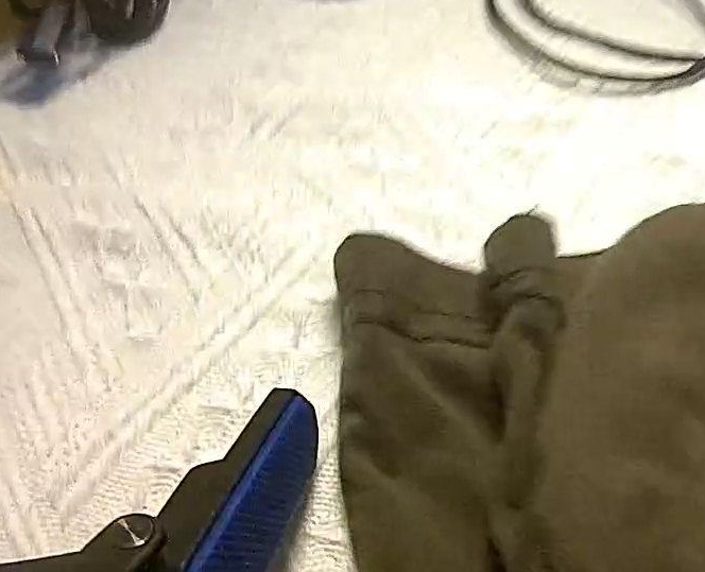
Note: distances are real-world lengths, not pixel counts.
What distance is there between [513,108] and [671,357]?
9.8cm

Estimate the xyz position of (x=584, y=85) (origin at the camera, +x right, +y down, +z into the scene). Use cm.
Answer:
(7.2, -6.4, 18.9)

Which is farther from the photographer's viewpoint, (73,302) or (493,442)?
(73,302)

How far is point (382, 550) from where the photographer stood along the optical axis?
11.1 centimetres

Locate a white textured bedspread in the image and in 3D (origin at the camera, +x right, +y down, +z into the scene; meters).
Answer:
(170,165), at (-0.050, -0.031, 0.168)

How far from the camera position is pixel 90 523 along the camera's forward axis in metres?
0.119

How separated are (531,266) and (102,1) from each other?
162 millimetres

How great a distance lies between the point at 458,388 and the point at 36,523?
0.093m

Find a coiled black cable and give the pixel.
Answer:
[616,5]

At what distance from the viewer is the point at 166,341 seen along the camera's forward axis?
0.141m

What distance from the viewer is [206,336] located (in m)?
0.142

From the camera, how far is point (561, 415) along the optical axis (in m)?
0.108

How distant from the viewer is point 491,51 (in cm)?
19.6

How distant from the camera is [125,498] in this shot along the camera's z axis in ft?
0.402

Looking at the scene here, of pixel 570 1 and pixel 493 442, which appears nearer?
pixel 493 442

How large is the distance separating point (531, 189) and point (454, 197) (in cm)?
2.1

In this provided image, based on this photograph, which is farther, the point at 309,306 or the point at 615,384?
the point at 309,306

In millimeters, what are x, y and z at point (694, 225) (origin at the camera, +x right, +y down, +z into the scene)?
(76, -13, 131)

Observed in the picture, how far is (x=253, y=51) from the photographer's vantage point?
0.194 m
